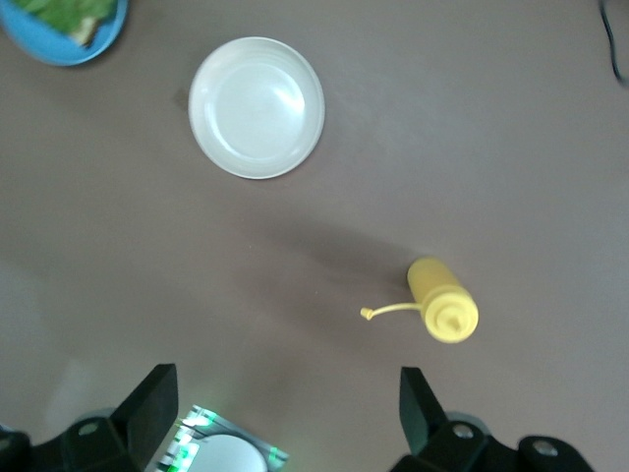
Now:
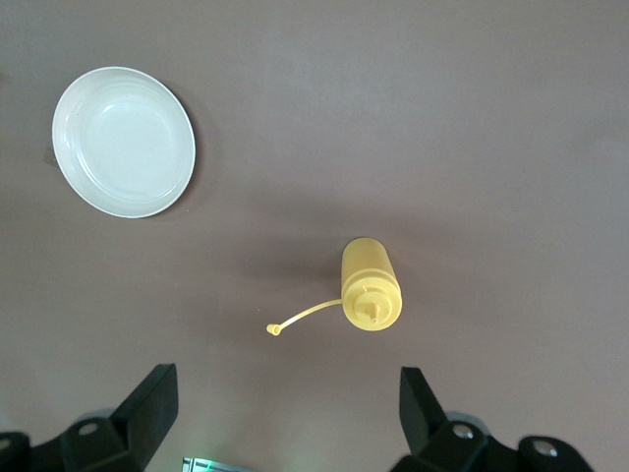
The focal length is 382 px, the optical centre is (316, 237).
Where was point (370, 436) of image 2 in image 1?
[372, 435]
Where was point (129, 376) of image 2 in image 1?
[173, 315]
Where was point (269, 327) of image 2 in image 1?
[364, 311]
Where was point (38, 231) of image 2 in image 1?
[142, 159]
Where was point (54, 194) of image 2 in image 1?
[170, 130]
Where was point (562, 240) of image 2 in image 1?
[601, 314]
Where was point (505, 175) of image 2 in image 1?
[572, 244]
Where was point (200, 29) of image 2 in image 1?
[359, 34]
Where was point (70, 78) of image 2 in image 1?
[226, 35]
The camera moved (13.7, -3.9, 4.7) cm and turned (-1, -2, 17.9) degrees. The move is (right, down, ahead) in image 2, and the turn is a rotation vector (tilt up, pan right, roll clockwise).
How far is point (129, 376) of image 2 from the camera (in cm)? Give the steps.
Same point in image 1: (173, 315)
Lens distortion: small
Without the rotation = (173, 315) rotated by (1, 2, -17.9) degrees = (218, 345)
Parallax in x = 218 - 129 = 89 px
Pixels from centre = 218 - 316 = -98 px
Depth = (focal length * move right - pixels from centre * move ahead) / parallax = (382 * 13.7 - (-98) * 4.7) / 89 = (5233.4 - (-460.6)) / 89 = 5694 / 89 = 64.0 cm
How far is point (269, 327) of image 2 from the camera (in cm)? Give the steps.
Same point in image 1: (364, 311)
Lens distortion: small
Without the rotation = (364, 311) rotated by (1, 2, -17.9) degrees = (397, 284)
Parallax in x = 397 - 269 = 128 px
Pixels from centre = 397 - 316 = 81 px
Depth = (focal length * move right - pixels from centre * move ahead) / parallax = (382 * 13.7 - 81 * 4.7) / 128 = (5233.4 - 380.7) / 128 = 4852.7 / 128 = 37.9 cm
